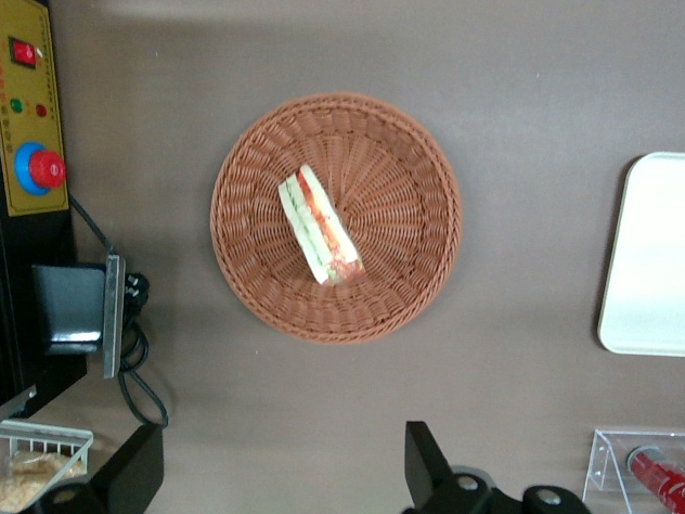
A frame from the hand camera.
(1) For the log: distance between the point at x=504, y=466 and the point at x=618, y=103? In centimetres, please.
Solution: They're about 52 cm apart.
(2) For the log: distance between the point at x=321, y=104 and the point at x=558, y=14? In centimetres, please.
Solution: They're about 31 cm apart.
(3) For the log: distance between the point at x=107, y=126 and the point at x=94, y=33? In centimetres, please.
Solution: They're about 11 cm apart.
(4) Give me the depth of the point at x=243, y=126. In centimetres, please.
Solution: That's 53 cm.
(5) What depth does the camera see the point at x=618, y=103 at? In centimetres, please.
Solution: 52 cm, roughly.
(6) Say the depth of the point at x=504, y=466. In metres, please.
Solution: It's 0.61 m away.
